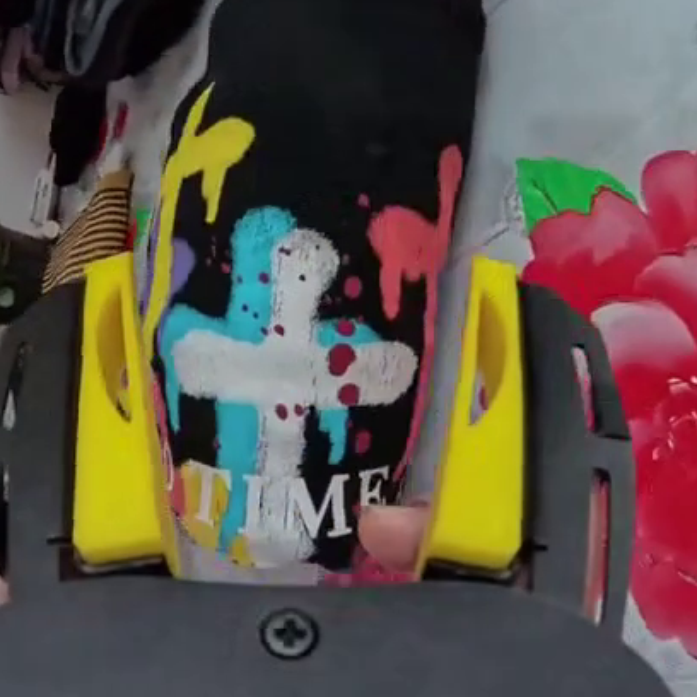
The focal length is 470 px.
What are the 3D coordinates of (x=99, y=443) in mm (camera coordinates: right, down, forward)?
(-40, 17, 71)

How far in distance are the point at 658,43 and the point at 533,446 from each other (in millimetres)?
198

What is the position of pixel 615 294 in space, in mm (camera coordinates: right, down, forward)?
(113, -18, 186)

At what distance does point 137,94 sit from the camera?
2.279ft

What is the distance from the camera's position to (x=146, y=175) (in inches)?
24.95

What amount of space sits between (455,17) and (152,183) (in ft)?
1.75

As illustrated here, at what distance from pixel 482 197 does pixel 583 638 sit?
21.5 centimetres

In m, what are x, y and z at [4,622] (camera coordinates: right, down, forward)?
(-0.040, 0.036, 0.045)

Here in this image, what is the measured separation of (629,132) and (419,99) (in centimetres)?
9.6

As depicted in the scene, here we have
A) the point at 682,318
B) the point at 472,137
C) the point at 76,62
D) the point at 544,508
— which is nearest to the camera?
the point at 544,508

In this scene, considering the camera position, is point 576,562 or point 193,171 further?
point 193,171

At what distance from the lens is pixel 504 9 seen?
21.3cm

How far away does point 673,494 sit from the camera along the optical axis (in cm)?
16.6

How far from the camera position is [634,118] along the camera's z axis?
0.571 ft

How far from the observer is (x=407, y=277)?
19.6 centimetres

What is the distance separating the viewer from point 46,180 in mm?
1158

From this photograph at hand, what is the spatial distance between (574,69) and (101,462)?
0.797 feet

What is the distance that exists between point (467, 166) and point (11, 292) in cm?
96.4

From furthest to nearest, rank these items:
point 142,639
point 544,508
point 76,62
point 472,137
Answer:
point 76,62, point 472,137, point 544,508, point 142,639

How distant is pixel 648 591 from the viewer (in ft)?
0.56

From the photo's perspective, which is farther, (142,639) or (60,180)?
(60,180)

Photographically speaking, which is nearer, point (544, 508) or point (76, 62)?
point (544, 508)

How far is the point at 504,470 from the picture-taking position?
7.5 cm
